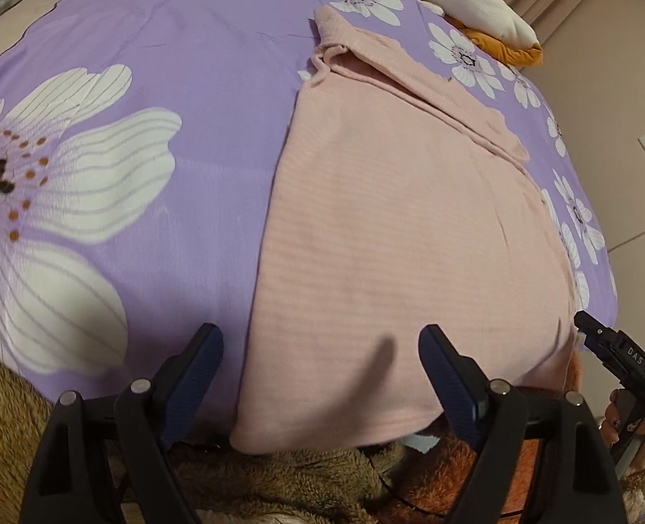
What is the distance between the camera and point (406, 303) in mm? Answer: That's 146 mm.
Which object, point (195, 145) or point (128, 227), has more distance to the camera? Answer: Point (195, 145), by depth.
dist point (195, 145) to point (394, 289) in mm? Answer: That's roughly 130 mm.
